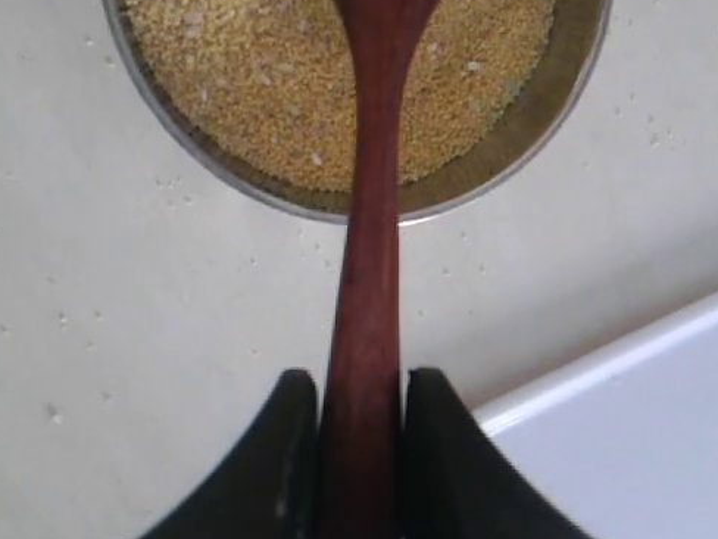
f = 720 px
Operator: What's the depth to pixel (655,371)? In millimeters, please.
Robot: Approximately 317 mm
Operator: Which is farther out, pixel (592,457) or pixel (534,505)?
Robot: Pixel (592,457)
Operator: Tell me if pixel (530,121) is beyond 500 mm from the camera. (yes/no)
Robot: No
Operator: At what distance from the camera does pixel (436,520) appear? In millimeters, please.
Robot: Approximately 81 mm
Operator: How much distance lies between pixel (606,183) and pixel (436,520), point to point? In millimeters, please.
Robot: Approximately 236 mm
